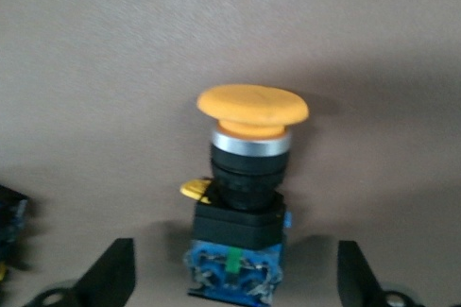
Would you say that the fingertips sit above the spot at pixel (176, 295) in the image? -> Yes.
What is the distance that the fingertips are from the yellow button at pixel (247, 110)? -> 7.4 centimetres.
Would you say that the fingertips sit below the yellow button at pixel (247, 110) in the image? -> Yes.
